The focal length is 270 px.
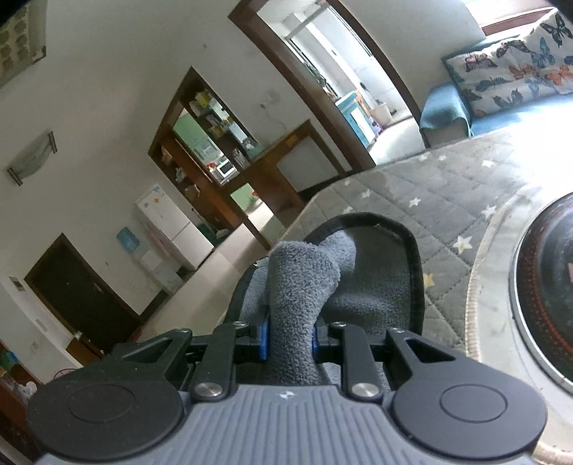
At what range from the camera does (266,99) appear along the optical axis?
7.288ft

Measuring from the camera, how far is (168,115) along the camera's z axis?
299.3 centimetres

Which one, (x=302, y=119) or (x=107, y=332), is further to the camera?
(x=107, y=332)

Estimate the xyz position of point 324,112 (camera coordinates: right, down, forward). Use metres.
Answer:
(0.308, -1.177, 2.082)

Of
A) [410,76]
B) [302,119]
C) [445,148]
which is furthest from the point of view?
[302,119]

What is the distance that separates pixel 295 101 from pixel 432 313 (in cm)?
234.8

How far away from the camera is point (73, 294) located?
299.3 cm

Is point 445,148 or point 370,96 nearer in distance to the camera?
point 445,148

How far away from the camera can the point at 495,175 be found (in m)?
0.257

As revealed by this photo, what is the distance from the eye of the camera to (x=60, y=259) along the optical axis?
2913mm

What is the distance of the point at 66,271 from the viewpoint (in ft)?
9.721

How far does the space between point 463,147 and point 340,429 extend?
18.64 inches

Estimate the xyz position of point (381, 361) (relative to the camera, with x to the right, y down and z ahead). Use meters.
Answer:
(0.033, 0.040, 0.085)

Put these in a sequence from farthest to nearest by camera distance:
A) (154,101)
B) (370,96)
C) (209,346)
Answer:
(370,96) → (154,101) → (209,346)

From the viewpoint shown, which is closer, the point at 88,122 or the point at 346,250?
the point at 346,250

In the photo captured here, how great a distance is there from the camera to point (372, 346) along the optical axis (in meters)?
0.086

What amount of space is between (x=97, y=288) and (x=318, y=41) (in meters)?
4.996

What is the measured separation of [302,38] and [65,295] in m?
5.259

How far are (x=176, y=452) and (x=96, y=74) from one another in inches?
133.41

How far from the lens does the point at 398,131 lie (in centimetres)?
285.9

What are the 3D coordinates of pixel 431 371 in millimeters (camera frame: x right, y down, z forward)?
(39, 34, 61)

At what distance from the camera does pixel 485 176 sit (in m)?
0.271
